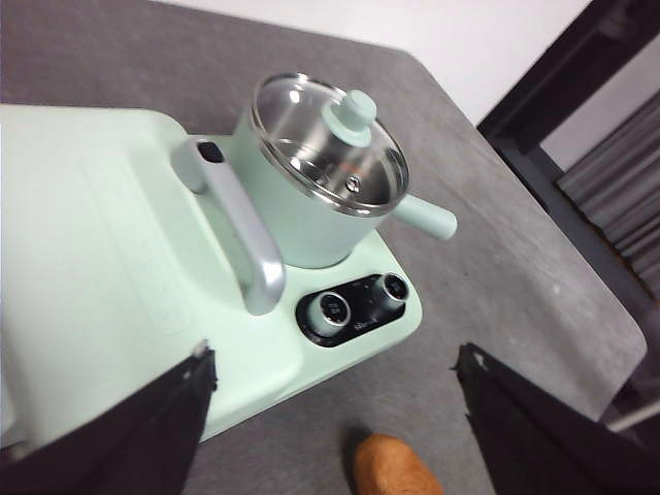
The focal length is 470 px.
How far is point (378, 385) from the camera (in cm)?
46.1
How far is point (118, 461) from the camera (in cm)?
7.9
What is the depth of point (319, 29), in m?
0.869
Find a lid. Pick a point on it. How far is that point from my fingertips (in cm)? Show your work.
Where the fingertips would meet: pixel (341, 360), depth ≈ 12.3 cm
Lid: pixel (320, 131), depth ≈ 39.1 cm
Forward = object depth − fingertip depth = 39.1 − 12.3 = 26.8 cm
Right of the fingertips ≈ -1.6 cm
Down from the fingertips ≈ -12.7 cm
Total distance = √(forward² + right² + down²) = √(26.8² + (-1.6)² + (-12.7)²) = 29.7 cm
